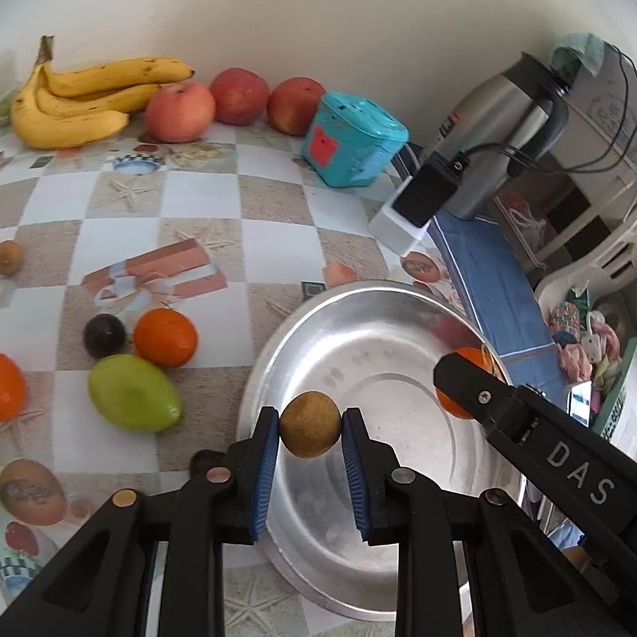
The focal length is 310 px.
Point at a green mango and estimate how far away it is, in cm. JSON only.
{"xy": [129, 389], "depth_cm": 13.2}
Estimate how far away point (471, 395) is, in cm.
11.2
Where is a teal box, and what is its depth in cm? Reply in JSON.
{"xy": [350, 141], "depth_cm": 25.2}
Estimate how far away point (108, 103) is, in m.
0.215
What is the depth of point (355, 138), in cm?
24.8
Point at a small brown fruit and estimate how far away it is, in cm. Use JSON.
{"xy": [310, 419], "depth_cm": 11.5}
